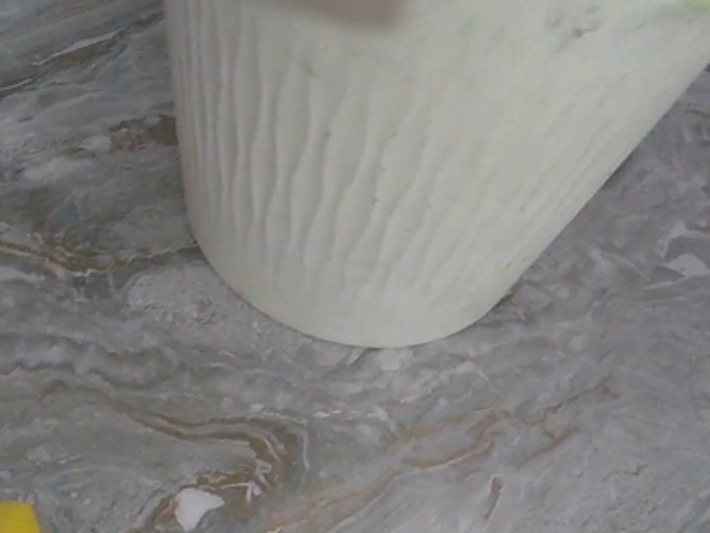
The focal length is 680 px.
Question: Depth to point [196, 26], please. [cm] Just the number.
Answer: 24.8

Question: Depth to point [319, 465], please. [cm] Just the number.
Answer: 33.3

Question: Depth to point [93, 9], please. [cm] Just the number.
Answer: 49.0

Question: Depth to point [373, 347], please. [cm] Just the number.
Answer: 37.5

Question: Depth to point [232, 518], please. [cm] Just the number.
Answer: 31.0

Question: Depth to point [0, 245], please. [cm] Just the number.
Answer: 36.6

